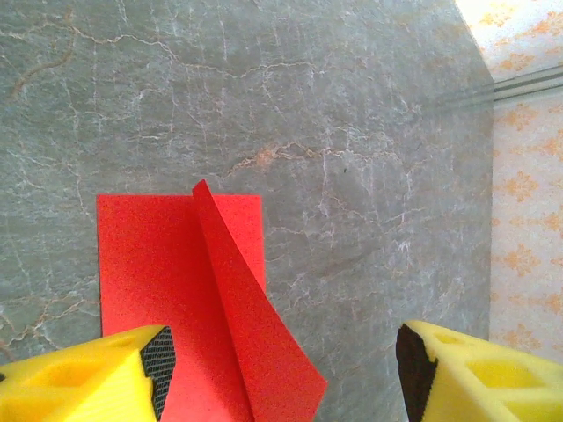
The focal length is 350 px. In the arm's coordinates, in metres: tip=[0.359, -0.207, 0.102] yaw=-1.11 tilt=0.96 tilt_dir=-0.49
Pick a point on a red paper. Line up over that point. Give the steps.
Red paper: at (159, 276)
Where the gripper would land: (133, 299)
Error right in the picture ~ 0.012 m
Error up in the picture ~ 0.009 m
Picture right, in the arm's axes = (cos(yaw), sin(yaw)) = (cos(-1.11), sin(-1.11)) = (0.445, -0.896)
Picture up, in the arm's axes = (-sin(yaw), cos(yaw)) = (0.896, 0.445)
Move = error right * picture right + error up * picture up = 0.012 * (0.445, -0.896) + 0.009 * (0.896, 0.445) = (0.013, -0.007) m
Goal = tip + move = (0.359, -0.207) + (0.013, -0.007) = (0.372, -0.214) m
Length of the move = sqrt(0.013**2 + (-0.007)**2) = 0.015 m
Lined up before the move (within 0.02 m)? 0.015 < 0.02, so yes
